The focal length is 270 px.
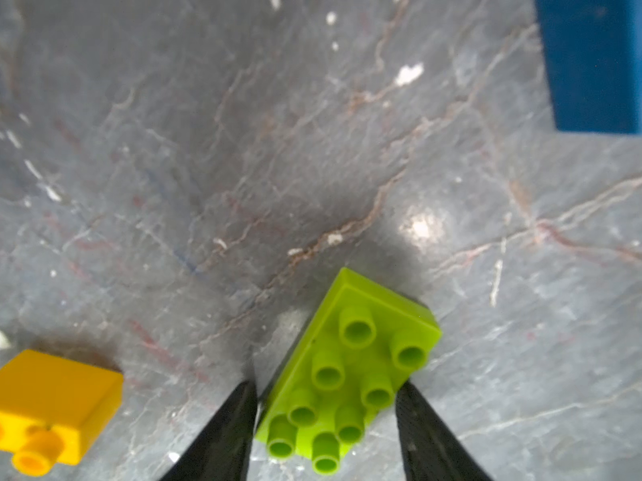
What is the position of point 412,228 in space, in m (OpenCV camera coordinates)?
(0.025, -0.003, 0.073)

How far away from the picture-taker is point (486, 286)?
0.257ft

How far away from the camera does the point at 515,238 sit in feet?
0.238

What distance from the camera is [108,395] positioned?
0.090 metres

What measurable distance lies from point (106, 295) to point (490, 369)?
126 mm

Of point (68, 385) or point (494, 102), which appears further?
point (68, 385)

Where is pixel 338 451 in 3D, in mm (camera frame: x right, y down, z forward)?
(6, 62, 85)

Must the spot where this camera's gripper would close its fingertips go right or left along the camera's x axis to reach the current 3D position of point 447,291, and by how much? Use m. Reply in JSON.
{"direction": "right", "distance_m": 0.034}

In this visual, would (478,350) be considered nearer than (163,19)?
No

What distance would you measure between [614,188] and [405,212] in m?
0.054

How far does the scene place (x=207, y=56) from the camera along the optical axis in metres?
0.061

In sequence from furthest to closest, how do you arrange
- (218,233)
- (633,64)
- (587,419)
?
(587,419) → (218,233) → (633,64)

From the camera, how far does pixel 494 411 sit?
0.097 metres

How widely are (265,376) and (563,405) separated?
0.109 m

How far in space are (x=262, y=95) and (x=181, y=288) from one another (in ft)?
0.185

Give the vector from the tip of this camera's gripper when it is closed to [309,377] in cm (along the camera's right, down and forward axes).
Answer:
(-0.8, -1.4, -1.7)

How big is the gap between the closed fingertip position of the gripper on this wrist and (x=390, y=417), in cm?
2.5

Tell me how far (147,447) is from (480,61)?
0.164 m

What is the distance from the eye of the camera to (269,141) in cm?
6.6

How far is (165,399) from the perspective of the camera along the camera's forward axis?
10.0 cm

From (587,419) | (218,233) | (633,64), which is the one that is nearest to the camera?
(633,64)

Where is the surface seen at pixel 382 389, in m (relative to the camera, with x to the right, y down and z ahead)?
(0.018, 0.040, 0.078)

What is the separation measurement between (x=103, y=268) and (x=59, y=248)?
12 mm

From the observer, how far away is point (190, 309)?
0.280ft

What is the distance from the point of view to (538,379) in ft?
0.298

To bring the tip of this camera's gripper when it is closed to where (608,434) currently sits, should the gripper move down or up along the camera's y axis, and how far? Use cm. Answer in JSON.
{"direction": "down", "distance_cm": 1.9}

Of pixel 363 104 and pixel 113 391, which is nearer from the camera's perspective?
pixel 363 104
